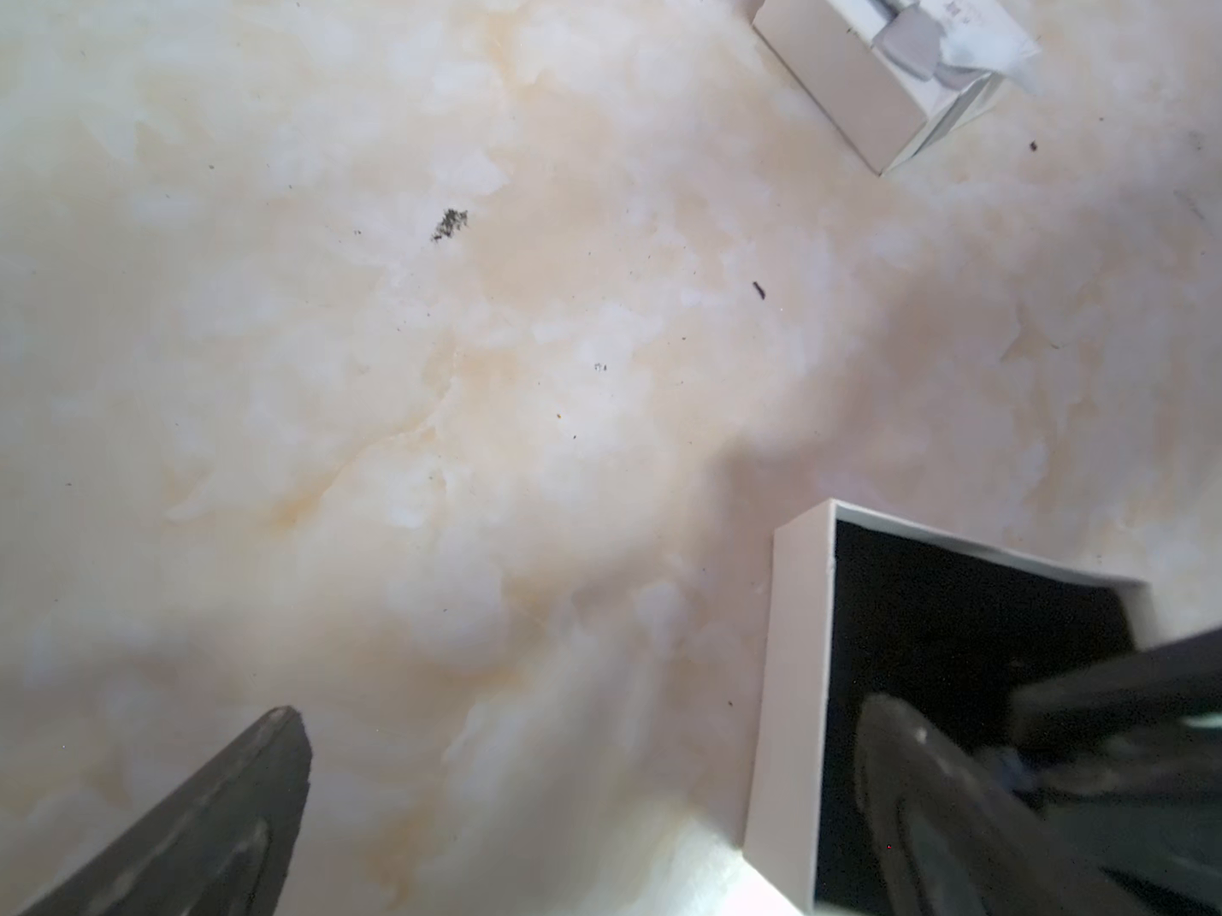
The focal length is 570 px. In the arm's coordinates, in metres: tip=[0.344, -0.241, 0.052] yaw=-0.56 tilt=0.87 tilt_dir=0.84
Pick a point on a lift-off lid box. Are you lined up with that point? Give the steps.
Lift-off lid box: at (799, 680)
Spot straight below the gripper: (544, 718)
Offset right in the image ≈ 0.055 m
Offset up in the image ≈ 0.007 m
Image right, in the arm's axes = (cos(yaw), sin(yaw)) = (cos(-0.56), sin(-0.56)) = (0.847, -0.531)
Image up, in the arm's axes = (-sin(yaw), cos(yaw)) = (0.531, 0.847)
Move = offset right × image right + offset up × image up = 0.055 × (0.847, -0.531) + 0.007 × (0.531, 0.847) = (0.050, -0.023) m
New position = tip + move = (0.344, -0.241) + (0.050, -0.023) = (0.394, -0.264) m
Distance to move = √(0.050² + (-0.023)²) = 0.055 m
Lined up (within 0.02 m)? 0.055 ≥ 0.02, so no
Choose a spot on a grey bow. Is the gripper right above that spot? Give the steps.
Grey bow: at (897, 41)
Spot straight below the gripper: (544, 718)
Offset right in the image ≈ 0.113 m
Offset up in the image ≈ 0.195 m
Image right, in the arm's axes = (cos(yaw), sin(yaw)) = (cos(-0.56), sin(-0.56)) = (0.847, -0.531)
Image up, in the arm's axes = (-sin(yaw), cos(yaw)) = (0.531, 0.847)
Move = offset right × image right + offset up × image up = 0.113 × (0.847, -0.531) + 0.195 × (0.531, 0.847) = (0.199, 0.105) m
New position = tip + move = (0.344, -0.241) + (0.199, 0.105) = (0.543, -0.136) m
Distance to move = √(0.199² + 0.105²) = 0.225 m
Lined up (within 0.02 m)? 0.225 ≥ 0.02, so no
